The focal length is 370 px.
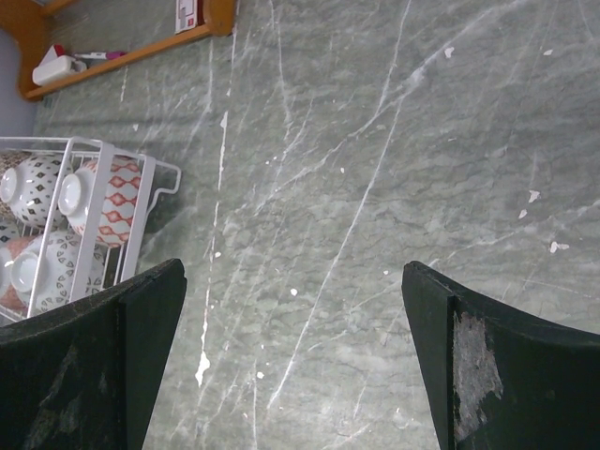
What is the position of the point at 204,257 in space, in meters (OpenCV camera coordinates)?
(-0.122, 0.042, 0.440)

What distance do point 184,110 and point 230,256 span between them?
0.217 meters

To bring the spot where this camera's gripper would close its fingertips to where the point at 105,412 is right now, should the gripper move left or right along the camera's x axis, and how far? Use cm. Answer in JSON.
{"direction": "left", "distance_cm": 4.6}

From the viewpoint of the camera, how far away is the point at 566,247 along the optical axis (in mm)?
266

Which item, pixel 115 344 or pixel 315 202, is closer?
pixel 115 344

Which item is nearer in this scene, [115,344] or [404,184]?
[115,344]

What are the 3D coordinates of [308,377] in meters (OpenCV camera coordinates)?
(0.002, 0.149, 0.353)

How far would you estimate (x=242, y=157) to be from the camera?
0.431 metres

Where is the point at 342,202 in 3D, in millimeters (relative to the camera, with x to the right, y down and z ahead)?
(35, -19, 359)

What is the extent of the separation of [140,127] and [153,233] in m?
0.166

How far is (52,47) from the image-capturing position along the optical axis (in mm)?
656

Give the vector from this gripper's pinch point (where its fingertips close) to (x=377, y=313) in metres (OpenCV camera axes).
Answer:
(0.066, 0.064, 0.179)

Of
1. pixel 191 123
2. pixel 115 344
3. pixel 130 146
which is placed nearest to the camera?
pixel 115 344

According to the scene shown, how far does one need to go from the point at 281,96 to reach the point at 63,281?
0.333m

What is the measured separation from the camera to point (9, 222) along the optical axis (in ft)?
1.916

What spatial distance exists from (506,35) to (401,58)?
0.291 feet

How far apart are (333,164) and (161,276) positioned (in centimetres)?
26.9

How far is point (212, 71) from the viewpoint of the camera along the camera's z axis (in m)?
0.476

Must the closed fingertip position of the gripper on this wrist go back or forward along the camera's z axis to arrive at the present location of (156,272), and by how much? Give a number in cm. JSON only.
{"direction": "back", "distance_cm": 2.7}

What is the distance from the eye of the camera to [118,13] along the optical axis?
0.607 m

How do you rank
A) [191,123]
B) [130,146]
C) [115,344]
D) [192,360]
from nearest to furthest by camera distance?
1. [115,344]
2. [192,360]
3. [191,123]
4. [130,146]

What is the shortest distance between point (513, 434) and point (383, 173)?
0.926 feet

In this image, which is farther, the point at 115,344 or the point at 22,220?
the point at 22,220

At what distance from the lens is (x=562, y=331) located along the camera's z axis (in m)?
0.077

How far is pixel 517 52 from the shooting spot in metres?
0.299

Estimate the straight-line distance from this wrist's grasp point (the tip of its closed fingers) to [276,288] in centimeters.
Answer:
24.2

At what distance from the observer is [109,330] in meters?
0.090
